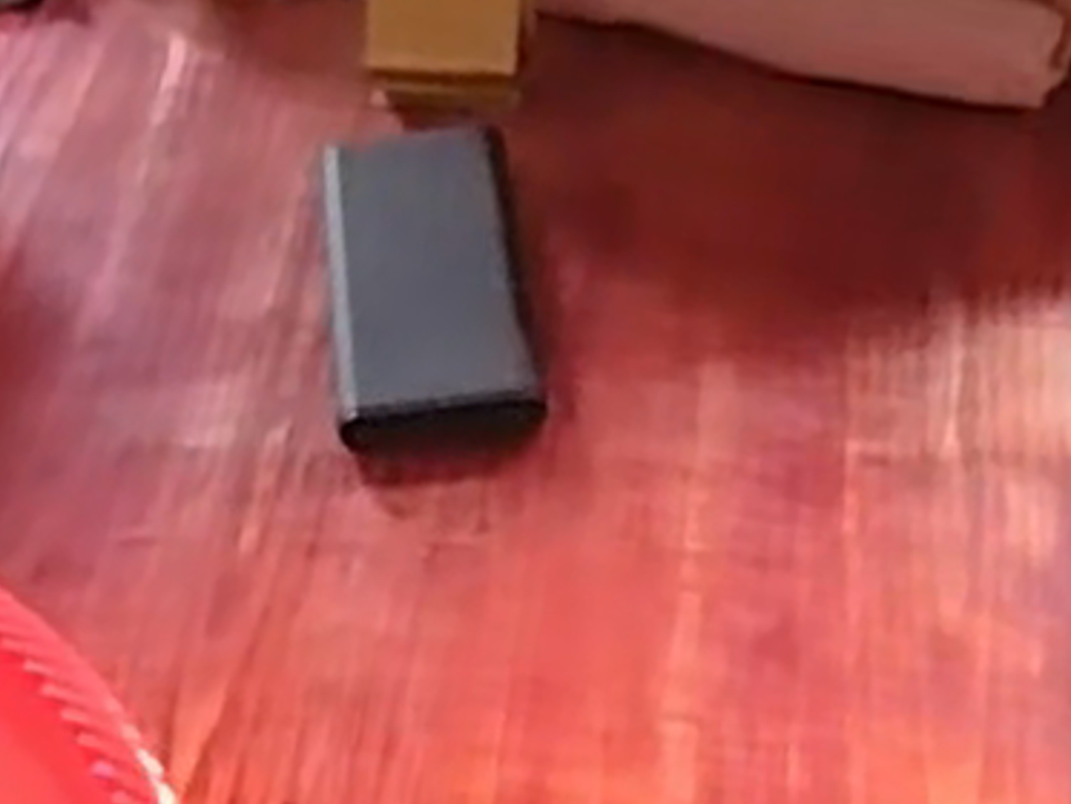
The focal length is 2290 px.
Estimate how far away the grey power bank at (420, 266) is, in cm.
74.2
